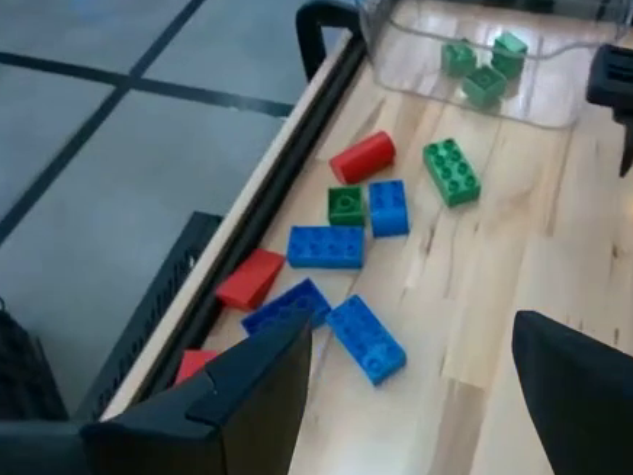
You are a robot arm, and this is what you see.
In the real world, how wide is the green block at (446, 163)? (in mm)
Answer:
My estimate is 35 millimetres.
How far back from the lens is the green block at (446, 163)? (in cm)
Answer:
Maybe 43.9 centimetres.
